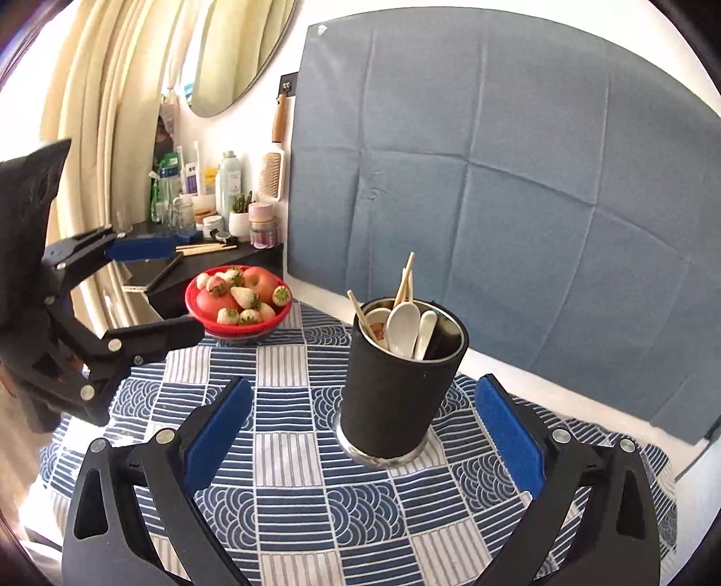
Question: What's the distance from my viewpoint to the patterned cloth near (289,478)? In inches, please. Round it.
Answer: The depth is 10 in.

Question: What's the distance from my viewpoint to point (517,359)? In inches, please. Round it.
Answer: The depth is 17 in.

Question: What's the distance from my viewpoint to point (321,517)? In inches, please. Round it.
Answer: The depth is 8 in.

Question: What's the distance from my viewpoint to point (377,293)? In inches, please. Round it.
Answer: The depth is 22 in.

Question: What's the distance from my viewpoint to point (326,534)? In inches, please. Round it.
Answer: The depth is 8 in.

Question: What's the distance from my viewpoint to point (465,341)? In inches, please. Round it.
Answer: The depth is 9 in.

